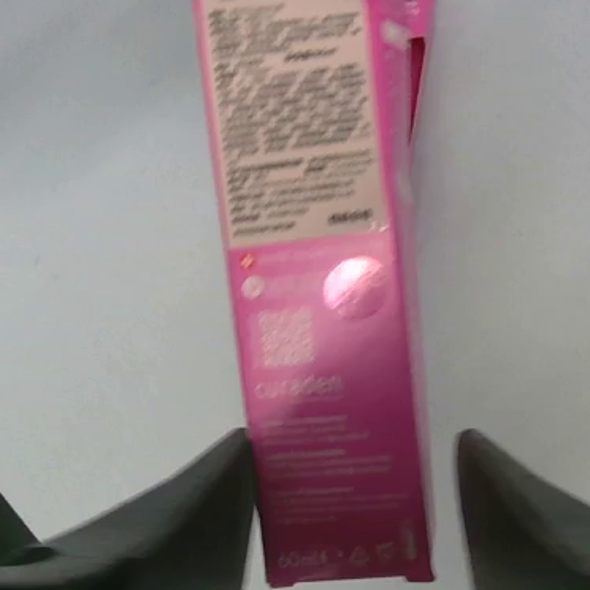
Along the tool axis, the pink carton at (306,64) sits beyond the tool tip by 47 mm.
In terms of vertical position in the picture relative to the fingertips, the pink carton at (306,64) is further up.
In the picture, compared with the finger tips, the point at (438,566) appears lower.
